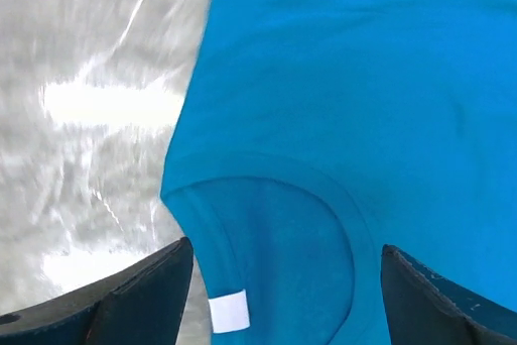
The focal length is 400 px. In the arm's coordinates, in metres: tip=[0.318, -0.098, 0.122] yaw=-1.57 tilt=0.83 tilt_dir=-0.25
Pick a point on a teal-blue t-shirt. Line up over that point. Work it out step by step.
Teal-blue t-shirt: at (430, 111)
Spot straight below the gripper: (249, 218)
Gap right in the picture ~ 0.126 m
Gap up in the picture ~ 0.073 m
Picture right, in the arm's axes = (cos(yaw), sin(yaw)) = (cos(-1.57), sin(-1.57)) = (0.001, -1.000)
Picture up, in the arm's axes = (-sin(yaw), cos(yaw)) = (1.000, 0.001)
Move = gap right * picture right + gap up * picture up = 0.126 * (0.001, -1.000) + 0.073 * (1.000, 0.001) = (0.073, -0.126) m
Target = tip + move = (0.318, -0.098) + (0.073, -0.126) = (0.391, -0.224) m
Distance to move = sqrt(0.073**2 + (-0.126)**2) = 0.146 m
Lined up before the move (within 0.02 m)? 0.146 >= 0.02, so no
